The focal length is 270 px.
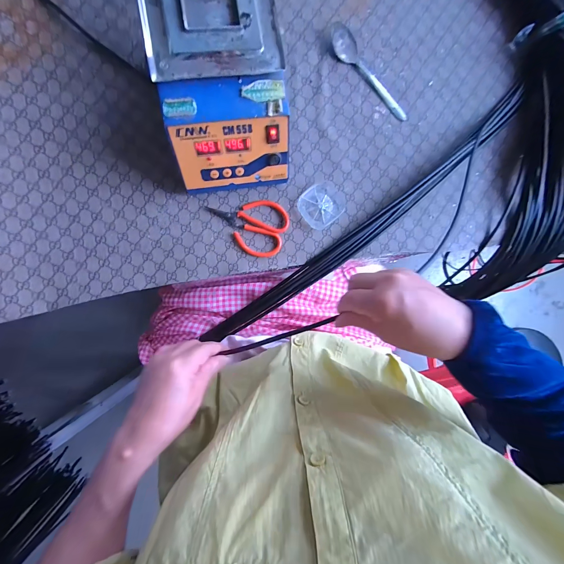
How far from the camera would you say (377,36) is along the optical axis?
0.382 meters

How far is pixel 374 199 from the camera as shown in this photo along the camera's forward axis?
399mm

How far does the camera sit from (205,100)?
0.287 meters

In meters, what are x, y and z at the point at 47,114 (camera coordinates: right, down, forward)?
(-0.302, -0.215, 0.344)

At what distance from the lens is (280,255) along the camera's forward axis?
0.389m

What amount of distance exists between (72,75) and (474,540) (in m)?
0.599

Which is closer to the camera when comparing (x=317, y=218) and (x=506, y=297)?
(x=317, y=218)

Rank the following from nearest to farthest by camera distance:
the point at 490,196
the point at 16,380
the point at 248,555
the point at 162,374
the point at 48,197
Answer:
the point at 248,555
the point at 162,374
the point at 48,197
the point at 490,196
the point at 16,380

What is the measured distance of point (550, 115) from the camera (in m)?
0.372

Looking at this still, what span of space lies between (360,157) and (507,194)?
22.9cm

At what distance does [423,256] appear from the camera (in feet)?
1.386

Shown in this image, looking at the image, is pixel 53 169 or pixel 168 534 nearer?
pixel 168 534

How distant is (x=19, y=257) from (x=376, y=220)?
1.587 feet

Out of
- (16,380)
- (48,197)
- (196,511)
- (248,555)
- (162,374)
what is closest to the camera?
(248,555)

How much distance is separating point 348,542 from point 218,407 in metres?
0.208

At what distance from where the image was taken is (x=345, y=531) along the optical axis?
0.177m

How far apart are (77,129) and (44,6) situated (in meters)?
0.151

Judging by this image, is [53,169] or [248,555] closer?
[248,555]

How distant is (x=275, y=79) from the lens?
0.964 ft

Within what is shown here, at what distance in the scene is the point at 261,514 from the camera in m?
0.195

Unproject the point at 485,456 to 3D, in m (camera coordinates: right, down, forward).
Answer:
(0.157, 0.134, 0.207)

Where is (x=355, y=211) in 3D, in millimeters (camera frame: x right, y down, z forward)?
(110, -105, 398)

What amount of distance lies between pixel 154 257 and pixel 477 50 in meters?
0.551
